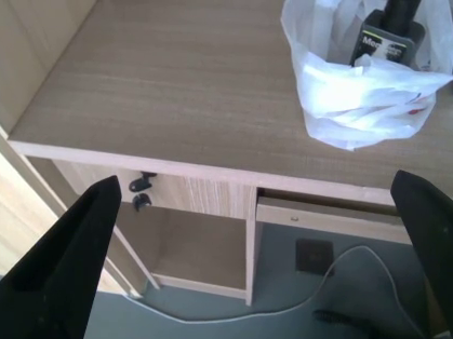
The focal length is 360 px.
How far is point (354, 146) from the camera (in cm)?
38.8
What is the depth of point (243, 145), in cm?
40.3
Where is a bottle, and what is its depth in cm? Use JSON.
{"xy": [390, 36], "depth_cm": 34.7}
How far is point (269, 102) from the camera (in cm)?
43.5
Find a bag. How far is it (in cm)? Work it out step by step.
Location: (369, 100)
Edges: (295, 75), (451, 75)
Size in pixels = 451 - 295 = 156 px
Actual size ≈ 15.4 cm
Distance from the camera = focal length · actual size / size in pixels = 360 · 15.4 / 156 = 35.5 cm
